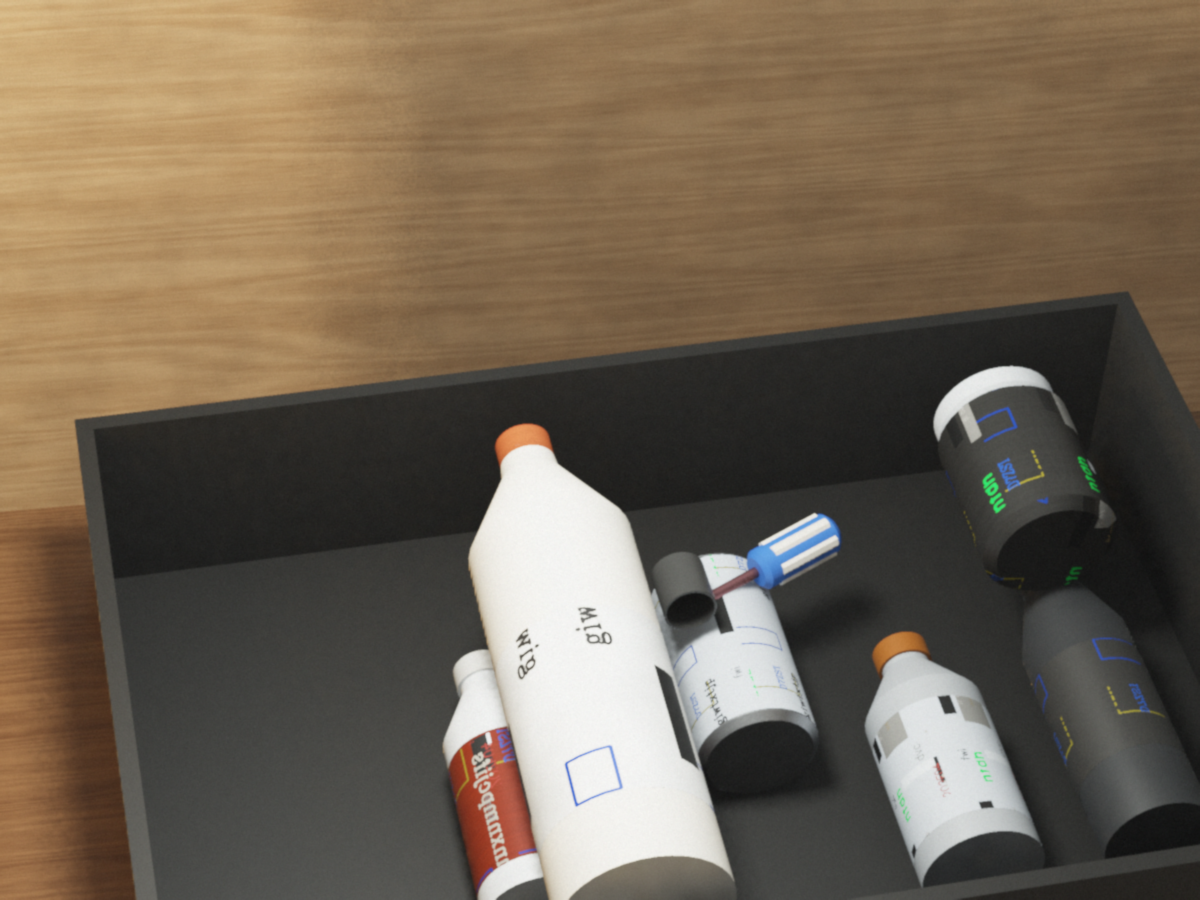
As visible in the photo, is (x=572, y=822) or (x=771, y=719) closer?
(x=572, y=822)

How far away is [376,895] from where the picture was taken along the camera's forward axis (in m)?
1.544

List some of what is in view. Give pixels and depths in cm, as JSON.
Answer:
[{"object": "bottle", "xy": [1109, 723], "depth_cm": 156.7}]

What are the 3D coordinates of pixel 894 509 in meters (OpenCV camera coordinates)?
(0.172, 0.035, 1.758)

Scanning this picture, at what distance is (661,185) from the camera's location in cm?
207.1

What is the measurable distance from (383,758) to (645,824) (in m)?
0.241

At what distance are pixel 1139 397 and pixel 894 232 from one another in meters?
0.459

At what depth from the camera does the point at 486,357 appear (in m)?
2.157

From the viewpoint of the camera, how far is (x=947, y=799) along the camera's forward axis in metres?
1.522

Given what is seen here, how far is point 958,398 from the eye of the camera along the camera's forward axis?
1.663 m

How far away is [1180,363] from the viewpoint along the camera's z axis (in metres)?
2.268

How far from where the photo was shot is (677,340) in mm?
2174

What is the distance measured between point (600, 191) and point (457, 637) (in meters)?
0.489

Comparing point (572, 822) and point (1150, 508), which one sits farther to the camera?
point (1150, 508)

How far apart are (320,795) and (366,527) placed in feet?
0.609

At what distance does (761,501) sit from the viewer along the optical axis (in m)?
1.759

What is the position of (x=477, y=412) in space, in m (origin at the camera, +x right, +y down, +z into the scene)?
(-0.068, -0.021, 1.669)
